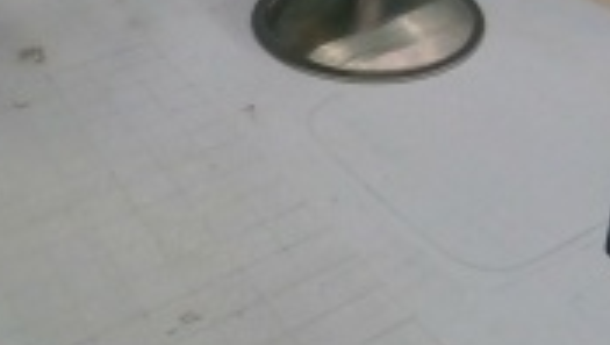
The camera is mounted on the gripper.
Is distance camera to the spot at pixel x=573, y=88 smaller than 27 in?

yes

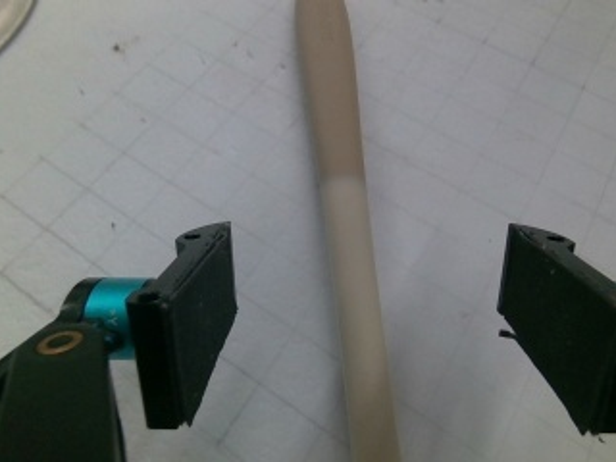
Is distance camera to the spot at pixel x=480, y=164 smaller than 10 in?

yes

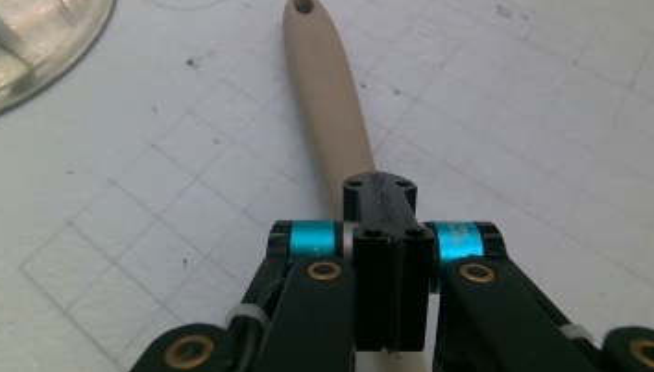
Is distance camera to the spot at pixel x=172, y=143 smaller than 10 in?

yes

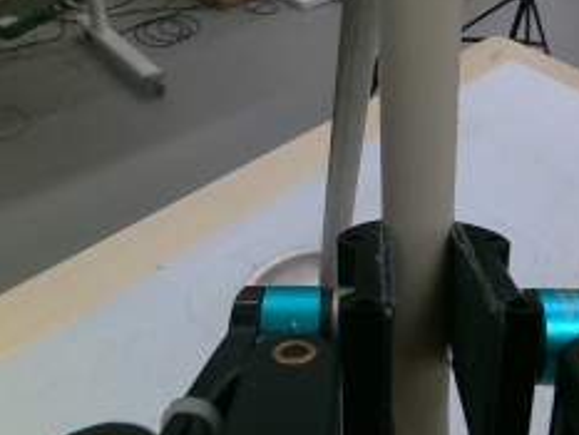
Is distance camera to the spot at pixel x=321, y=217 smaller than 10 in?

no

